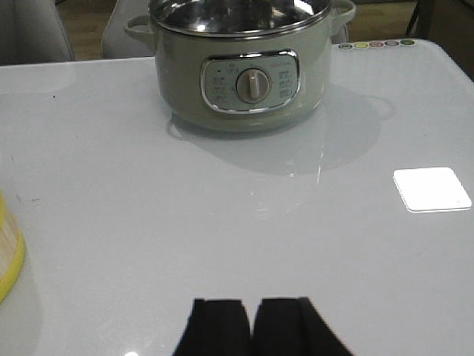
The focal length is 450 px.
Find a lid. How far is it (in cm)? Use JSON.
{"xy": [197, 17], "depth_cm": 64.9}
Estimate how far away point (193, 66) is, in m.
0.547
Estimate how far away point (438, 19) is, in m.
1.544
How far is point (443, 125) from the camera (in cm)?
61.9
